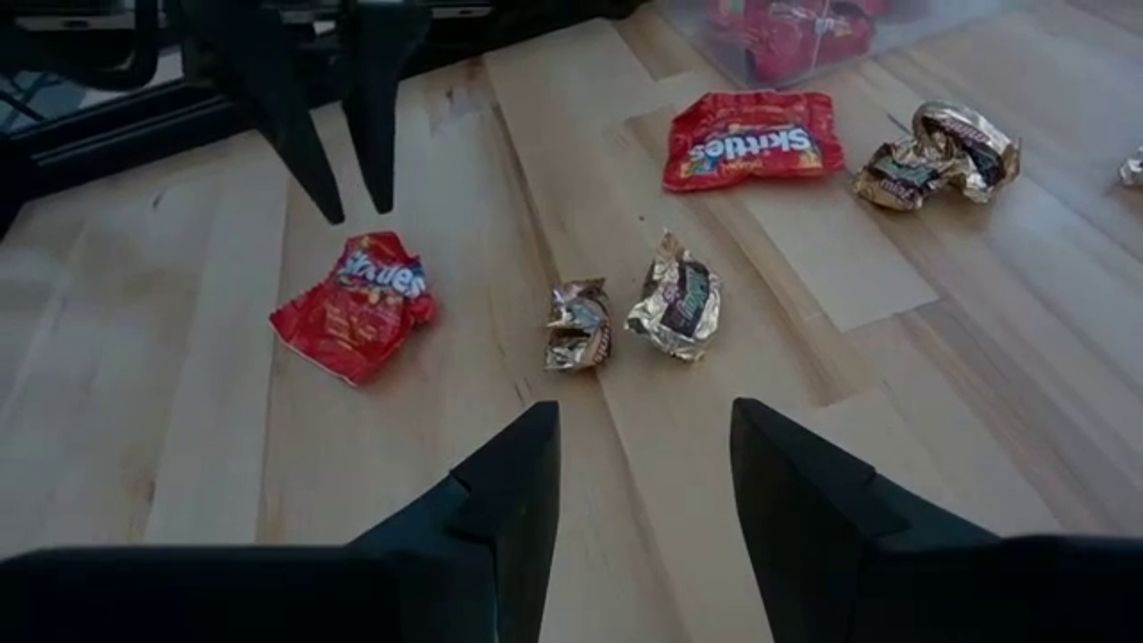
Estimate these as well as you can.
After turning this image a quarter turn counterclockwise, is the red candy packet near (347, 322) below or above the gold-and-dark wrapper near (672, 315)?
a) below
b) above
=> a
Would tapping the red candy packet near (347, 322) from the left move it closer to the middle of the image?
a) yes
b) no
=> a
